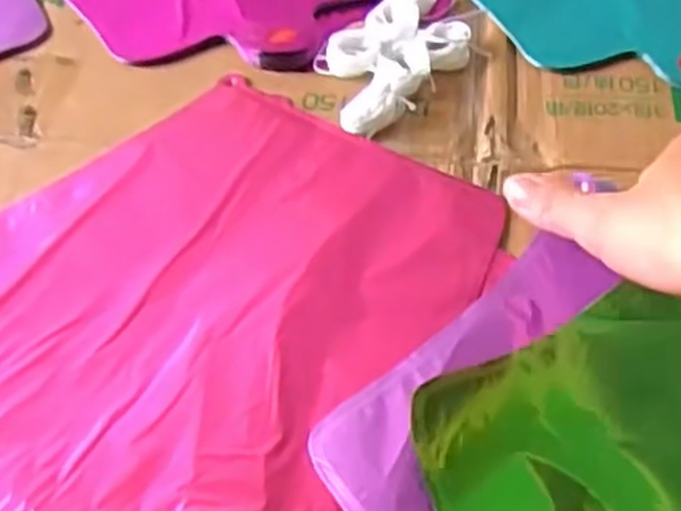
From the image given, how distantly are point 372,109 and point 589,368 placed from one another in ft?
0.547

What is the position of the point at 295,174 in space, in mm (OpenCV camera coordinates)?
(-20, -38, 414)

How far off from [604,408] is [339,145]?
17.7 centimetres

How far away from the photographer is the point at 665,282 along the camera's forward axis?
0.925ft

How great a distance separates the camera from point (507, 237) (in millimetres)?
382

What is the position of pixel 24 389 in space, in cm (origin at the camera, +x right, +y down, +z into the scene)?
(-12.3, 5.3, 36.3)

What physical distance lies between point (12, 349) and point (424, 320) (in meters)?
0.168

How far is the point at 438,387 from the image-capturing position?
1.080ft

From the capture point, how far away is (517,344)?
0.350 m

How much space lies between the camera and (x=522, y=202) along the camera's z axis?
0.353 metres

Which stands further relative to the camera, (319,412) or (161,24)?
(161,24)

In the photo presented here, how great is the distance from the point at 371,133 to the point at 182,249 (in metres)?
0.107

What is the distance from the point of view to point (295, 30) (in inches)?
18.73

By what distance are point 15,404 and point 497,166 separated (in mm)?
230

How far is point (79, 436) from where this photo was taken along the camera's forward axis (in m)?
0.346

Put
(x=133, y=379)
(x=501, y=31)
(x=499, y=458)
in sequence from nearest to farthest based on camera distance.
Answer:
1. (x=499, y=458)
2. (x=133, y=379)
3. (x=501, y=31)

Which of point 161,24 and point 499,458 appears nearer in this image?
point 499,458

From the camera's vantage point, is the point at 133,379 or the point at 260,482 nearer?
the point at 260,482

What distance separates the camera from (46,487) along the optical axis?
33.4 cm

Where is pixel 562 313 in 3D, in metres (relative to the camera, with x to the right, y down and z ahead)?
(0.093, 0.024, 0.357)

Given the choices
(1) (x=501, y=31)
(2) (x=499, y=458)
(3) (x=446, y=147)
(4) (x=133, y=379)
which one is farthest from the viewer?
(1) (x=501, y=31)

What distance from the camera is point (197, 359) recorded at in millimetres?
360

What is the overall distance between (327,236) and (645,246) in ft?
0.494
